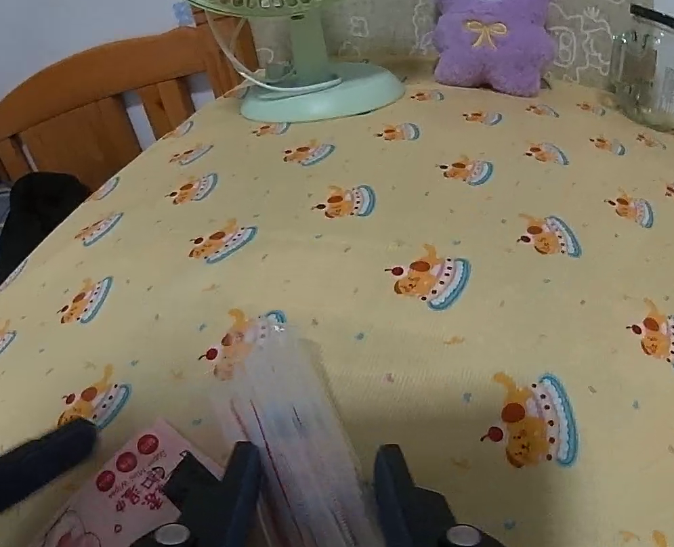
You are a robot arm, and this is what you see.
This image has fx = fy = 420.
Determine the additional camera distance of the spot at pixel [299, 175] over the spot at pixel [135, 420]. Around 134 mm
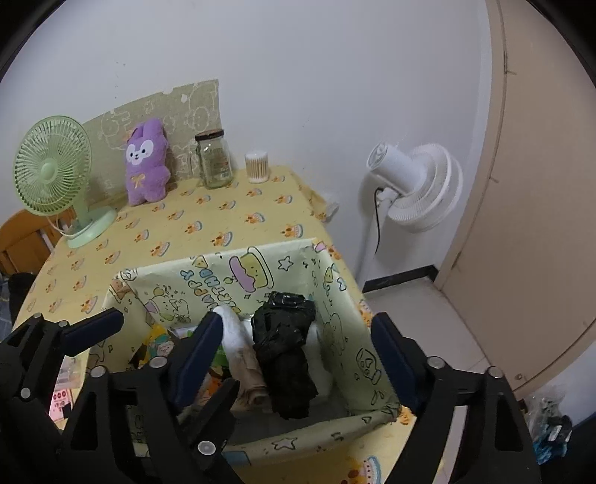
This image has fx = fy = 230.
Determine the additional camera distance of the spot at pixel [454, 153] over the spot at pixel [200, 310]. Around 512 mm
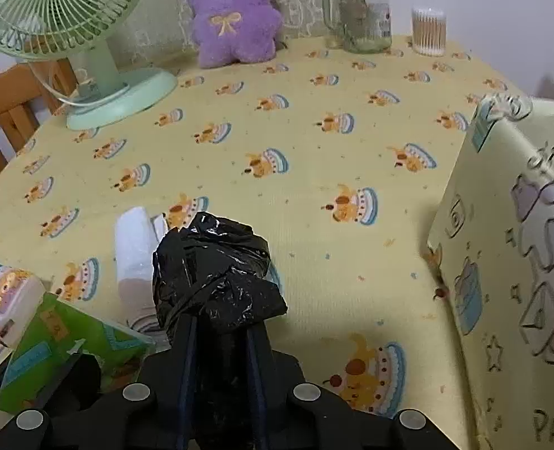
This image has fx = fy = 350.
Determine the additional camera distance of the spot at pixel [432, 259] over the spot at pixel [475, 179]. Around 64 mm
